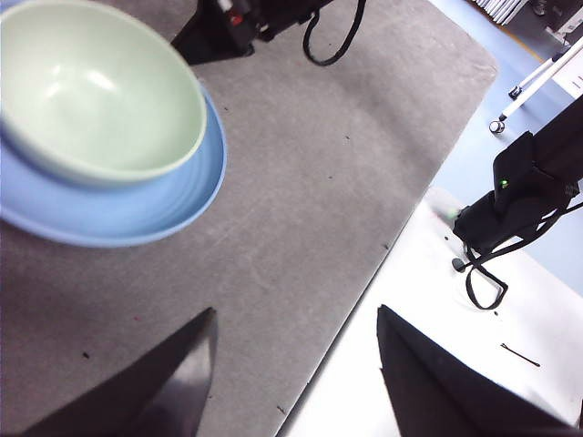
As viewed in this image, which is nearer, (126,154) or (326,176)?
(126,154)

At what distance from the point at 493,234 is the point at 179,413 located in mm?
472

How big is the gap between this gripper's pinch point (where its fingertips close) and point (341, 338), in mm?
294

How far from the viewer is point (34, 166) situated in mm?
277

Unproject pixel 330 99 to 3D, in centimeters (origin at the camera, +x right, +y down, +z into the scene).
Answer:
(4.5, -16.7, 57.8)

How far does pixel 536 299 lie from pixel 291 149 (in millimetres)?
372

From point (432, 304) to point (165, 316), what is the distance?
11.38 inches

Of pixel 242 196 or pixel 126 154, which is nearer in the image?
pixel 126 154

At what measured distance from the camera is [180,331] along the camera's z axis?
10.4 cm

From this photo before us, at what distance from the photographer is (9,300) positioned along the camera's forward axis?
0.992 ft

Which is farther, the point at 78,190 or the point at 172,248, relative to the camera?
the point at 172,248

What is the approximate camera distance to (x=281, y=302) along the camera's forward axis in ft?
1.29

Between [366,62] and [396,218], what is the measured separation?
0.955 feet

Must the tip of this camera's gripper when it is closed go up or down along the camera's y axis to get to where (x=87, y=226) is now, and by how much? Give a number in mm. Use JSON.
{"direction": "up", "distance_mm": 25}

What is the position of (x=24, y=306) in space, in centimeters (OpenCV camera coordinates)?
(-20.1, 6.4, 30.5)

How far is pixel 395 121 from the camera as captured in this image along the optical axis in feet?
2.02

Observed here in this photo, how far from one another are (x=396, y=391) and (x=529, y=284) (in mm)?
534

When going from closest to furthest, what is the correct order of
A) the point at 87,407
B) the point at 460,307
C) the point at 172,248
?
the point at 87,407, the point at 172,248, the point at 460,307

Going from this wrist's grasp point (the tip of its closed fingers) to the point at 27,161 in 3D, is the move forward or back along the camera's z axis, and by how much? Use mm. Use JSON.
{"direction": "forward", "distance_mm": 151}

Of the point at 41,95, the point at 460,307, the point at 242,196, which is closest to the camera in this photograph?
the point at 41,95

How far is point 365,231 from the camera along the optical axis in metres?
0.48

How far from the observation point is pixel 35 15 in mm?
270

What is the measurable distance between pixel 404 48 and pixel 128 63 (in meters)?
0.55

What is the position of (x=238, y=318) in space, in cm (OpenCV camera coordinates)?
(-5.4, 8.9, 36.9)

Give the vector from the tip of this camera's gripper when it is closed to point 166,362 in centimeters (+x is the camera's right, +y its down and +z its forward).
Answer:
(-2.9, 0.1, -3.5)

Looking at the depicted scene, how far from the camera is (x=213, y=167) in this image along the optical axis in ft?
1.20

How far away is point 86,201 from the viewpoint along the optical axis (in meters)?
0.29
